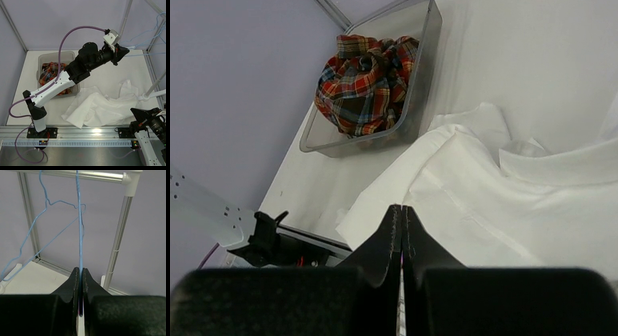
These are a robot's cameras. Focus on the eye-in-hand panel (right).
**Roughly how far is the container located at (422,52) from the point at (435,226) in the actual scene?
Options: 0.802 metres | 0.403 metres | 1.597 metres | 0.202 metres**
0.403 metres

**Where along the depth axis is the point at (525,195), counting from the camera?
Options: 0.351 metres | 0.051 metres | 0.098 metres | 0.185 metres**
0.351 metres

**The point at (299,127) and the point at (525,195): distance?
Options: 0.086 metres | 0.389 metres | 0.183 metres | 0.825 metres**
0.825 metres

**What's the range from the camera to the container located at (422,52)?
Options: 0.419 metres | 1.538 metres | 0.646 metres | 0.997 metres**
0.646 metres

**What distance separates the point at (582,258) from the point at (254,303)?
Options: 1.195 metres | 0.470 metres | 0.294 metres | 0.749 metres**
0.294 metres

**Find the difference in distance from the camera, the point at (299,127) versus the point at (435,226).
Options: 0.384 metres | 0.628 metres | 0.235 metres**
0.628 metres

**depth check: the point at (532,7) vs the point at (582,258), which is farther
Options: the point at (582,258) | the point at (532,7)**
the point at (532,7)

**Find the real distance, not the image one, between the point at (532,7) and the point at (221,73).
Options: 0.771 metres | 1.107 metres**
0.771 metres

